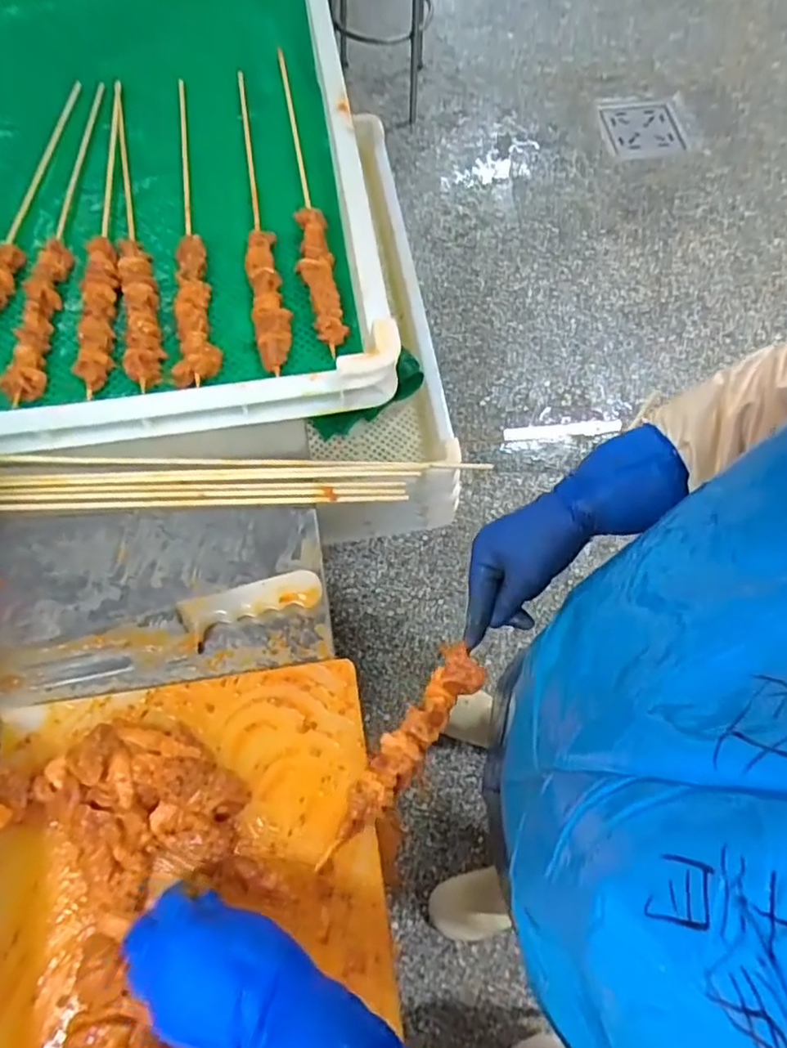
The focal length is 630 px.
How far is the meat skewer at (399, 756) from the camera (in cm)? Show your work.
Opposite edges: (469, 655), (317, 869)
True size ~ 19.5 cm
Size in pixels = sqrt((469 - 317)**2 + (869 - 655)**2) = 262 px
Distance = focal length * true size / size in pixels = 630 * 19.5 / 262 = 46.9 cm
